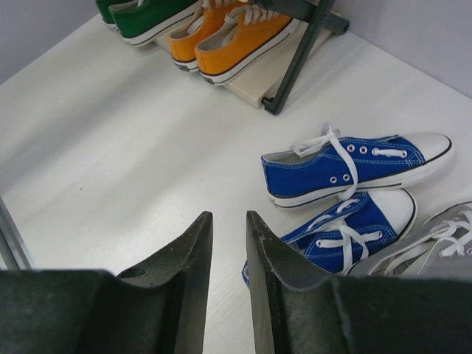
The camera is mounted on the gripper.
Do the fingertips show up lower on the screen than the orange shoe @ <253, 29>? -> Yes
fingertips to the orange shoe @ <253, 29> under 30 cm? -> No
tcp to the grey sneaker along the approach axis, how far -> Approx. 5.3 cm
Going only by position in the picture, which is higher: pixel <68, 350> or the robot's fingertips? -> The robot's fingertips
